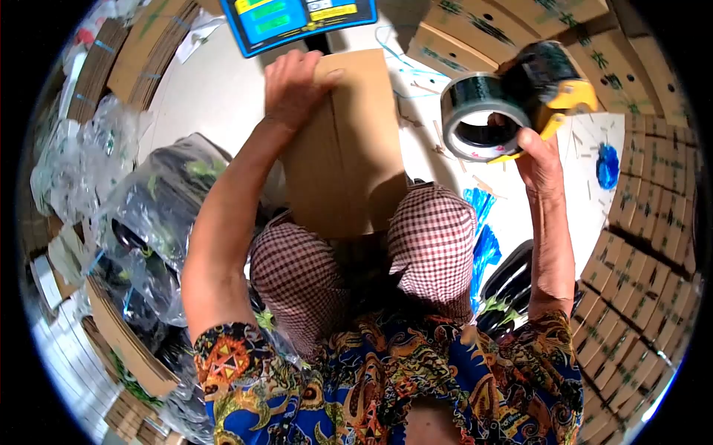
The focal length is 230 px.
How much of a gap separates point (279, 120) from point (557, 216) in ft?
1.25

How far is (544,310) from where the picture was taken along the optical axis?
0.795 ft

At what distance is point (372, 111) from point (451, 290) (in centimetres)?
27.2

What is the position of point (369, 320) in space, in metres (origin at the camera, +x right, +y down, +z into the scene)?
(0.009, 0.147, 0.327)

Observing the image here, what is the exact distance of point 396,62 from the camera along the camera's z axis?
21.33 inches

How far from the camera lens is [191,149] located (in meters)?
0.46

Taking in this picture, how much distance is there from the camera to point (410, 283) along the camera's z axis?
27.7 centimetres

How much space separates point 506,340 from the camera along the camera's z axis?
0.786 ft

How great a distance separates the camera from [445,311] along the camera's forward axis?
310 millimetres

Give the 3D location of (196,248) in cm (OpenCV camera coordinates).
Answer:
(-16.8, 2.4, 18.4)

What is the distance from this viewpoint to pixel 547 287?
0.828ft

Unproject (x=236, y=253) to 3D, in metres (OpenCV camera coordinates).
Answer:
(-0.139, 0.032, 0.222)

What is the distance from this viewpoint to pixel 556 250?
0.742 feet

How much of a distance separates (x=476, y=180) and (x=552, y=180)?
0.48 metres

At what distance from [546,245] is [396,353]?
0.821 feet

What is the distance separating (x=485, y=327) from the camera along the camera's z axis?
70.7 cm
